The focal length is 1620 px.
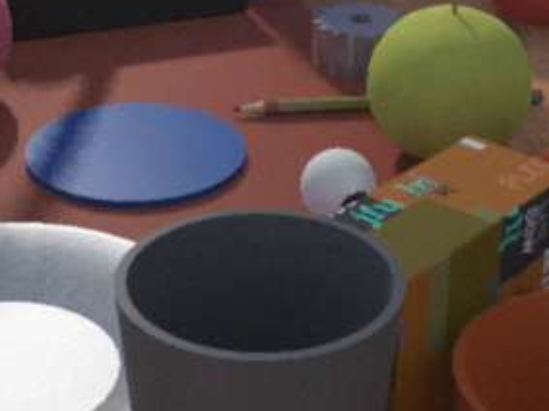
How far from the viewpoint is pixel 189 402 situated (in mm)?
384

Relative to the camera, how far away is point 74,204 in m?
0.669

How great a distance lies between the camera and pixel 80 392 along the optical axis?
21.51 inches

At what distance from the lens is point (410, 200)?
1.532 feet

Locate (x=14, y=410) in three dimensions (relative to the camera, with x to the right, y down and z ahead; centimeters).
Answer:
(-8.4, 6.6, 53.7)

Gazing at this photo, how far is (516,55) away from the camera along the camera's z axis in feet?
2.230

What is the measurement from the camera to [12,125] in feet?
2.405

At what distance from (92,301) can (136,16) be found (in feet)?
0.908

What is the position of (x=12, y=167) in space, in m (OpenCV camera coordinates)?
(-0.112, -0.016, 0.696)

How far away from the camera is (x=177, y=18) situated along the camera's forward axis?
0.843 meters

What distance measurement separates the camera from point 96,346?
1.872ft
